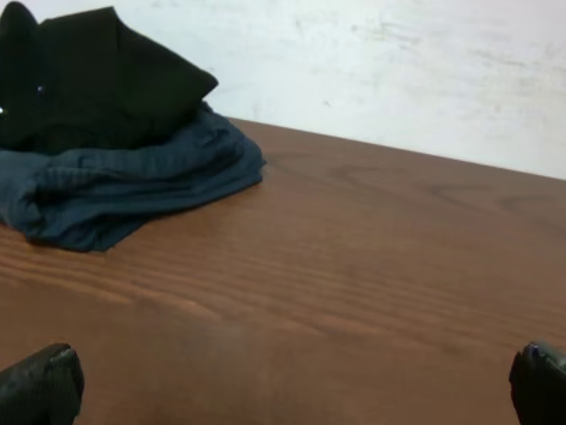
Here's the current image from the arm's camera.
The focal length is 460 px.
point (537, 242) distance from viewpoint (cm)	48
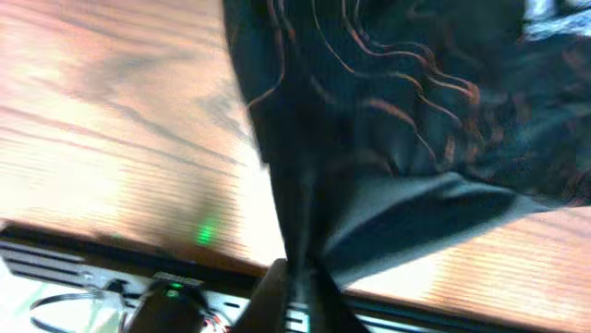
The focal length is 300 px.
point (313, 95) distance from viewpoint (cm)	19
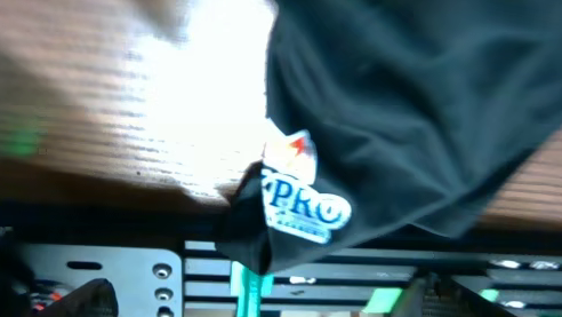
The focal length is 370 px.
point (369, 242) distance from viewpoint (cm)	20
